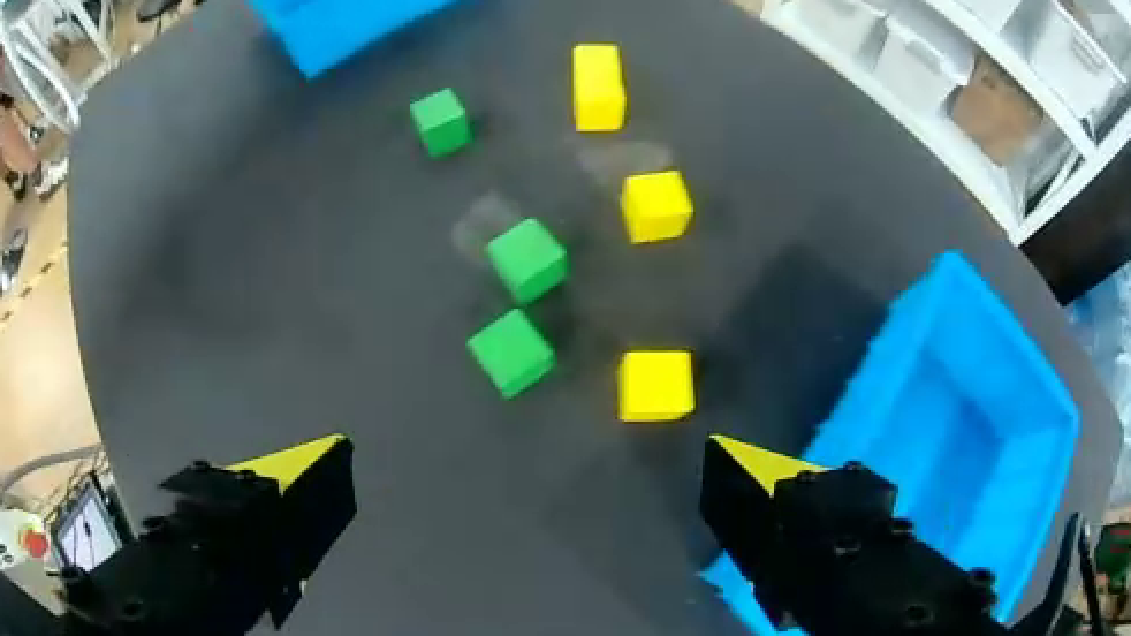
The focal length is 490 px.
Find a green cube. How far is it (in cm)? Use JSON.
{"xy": [512, 353], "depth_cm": 23.5}
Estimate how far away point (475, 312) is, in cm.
27.5
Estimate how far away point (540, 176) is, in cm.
31.4
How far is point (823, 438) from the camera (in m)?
0.219
